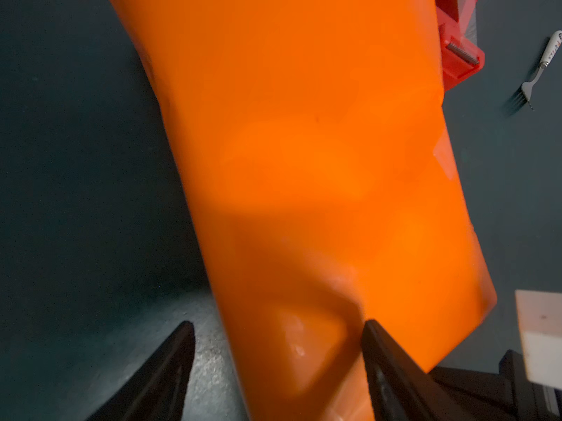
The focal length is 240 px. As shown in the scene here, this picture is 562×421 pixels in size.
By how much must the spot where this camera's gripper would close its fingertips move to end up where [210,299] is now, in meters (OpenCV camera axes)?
(-0.041, 0.003, 0.051)

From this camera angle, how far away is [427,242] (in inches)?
3.98

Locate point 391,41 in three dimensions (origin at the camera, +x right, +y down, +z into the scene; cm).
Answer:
(4.4, -6.3, 9.2)

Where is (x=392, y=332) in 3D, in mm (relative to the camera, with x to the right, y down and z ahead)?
(42, 43, 91)

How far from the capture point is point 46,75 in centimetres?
11.8

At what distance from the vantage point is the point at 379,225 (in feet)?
0.29

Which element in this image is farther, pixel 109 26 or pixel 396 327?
pixel 109 26

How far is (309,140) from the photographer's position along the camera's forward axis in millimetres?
83

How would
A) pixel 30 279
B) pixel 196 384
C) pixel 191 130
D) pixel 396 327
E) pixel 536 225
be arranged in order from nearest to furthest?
pixel 191 130 → pixel 396 327 → pixel 30 279 → pixel 196 384 → pixel 536 225

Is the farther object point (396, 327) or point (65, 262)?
point (65, 262)

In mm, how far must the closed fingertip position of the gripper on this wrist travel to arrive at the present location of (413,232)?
70

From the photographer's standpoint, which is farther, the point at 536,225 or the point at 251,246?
the point at 536,225

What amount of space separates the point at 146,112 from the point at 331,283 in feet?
0.44

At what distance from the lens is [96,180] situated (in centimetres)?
12.5

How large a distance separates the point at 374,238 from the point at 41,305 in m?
0.16

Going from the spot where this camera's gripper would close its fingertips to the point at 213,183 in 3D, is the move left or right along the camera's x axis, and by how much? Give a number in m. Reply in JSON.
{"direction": "left", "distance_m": 0.018}

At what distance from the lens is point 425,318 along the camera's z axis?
0.10m

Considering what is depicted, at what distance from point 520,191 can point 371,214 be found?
13.24 inches

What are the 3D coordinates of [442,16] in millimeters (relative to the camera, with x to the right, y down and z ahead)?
(110, -123, 159)

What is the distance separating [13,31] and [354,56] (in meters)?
0.17

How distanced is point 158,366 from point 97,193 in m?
0.10

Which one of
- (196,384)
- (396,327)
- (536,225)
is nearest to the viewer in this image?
(396,327)

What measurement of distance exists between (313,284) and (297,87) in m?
0.06

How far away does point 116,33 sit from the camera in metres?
0.13

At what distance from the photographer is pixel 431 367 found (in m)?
0.10

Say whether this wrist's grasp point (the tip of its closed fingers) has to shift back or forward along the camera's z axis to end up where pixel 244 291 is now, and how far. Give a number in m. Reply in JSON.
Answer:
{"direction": "back", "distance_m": 0.020}

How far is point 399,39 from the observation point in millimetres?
93
